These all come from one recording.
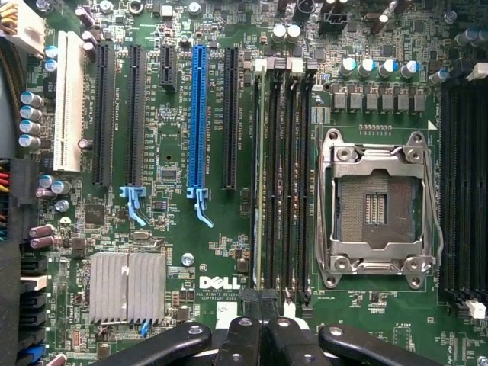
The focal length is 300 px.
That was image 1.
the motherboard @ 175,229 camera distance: 7.7 inches
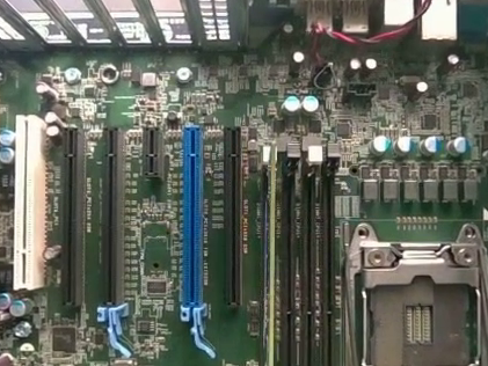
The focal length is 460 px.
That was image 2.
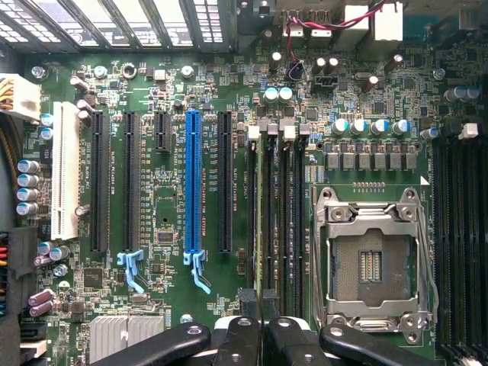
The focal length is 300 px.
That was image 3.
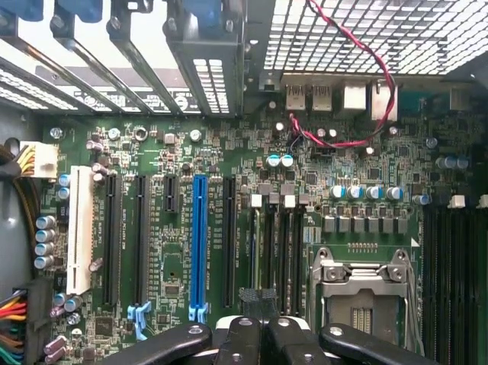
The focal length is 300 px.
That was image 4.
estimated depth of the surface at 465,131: 8.6 inches
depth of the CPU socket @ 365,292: 8.3 inches
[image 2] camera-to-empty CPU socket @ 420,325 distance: 9.0 inches
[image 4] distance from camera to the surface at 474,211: 8.3 inches
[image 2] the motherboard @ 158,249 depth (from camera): 9.2 inches
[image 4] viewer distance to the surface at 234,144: 8.5 inches
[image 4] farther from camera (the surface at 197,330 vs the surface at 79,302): the surface at 79,302
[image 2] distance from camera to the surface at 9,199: 9.3 inches
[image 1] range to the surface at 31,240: 7.3 inches
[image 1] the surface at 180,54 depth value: 7.7 inches
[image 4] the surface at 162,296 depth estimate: 8.3 inches
